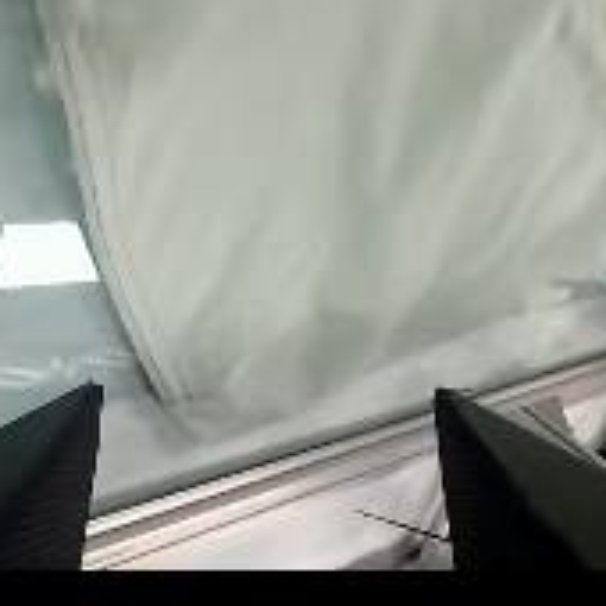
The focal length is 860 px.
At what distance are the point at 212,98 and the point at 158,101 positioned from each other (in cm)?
1.8

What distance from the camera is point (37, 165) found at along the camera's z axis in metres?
0.22

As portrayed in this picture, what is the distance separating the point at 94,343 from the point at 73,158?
0.219ft

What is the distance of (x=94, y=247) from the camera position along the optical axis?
0.819 ft

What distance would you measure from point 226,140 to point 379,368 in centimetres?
16.6

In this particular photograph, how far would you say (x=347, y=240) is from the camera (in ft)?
1.06

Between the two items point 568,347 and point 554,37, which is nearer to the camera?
point 554,37

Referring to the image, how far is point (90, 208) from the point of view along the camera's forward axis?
9.49 inches

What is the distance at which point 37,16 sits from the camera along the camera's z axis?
0.664 feet

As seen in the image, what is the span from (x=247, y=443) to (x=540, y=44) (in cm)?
19.9

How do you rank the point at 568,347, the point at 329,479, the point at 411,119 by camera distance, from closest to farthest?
the point at 411,119
the point at 329,479
the point at 568,347

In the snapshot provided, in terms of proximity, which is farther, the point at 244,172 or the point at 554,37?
the point at 554,37

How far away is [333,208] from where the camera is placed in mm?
310

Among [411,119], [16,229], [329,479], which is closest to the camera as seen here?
[16,229]

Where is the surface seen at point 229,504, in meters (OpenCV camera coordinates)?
(-0.031, 0.086, 0.367)

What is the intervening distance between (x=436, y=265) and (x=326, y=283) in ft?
0.22

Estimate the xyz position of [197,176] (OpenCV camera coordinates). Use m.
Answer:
(-0.032, -0.039, 0.261)

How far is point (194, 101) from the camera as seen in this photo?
0.24 meters

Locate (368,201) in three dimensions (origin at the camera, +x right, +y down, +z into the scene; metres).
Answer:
(0.025, -0.038, 0.321)

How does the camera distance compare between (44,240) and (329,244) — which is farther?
(329,244)

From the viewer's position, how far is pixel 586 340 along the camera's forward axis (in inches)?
21.29

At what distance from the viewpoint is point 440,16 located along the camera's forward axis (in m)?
0.29

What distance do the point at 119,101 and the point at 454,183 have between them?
0.546 ft
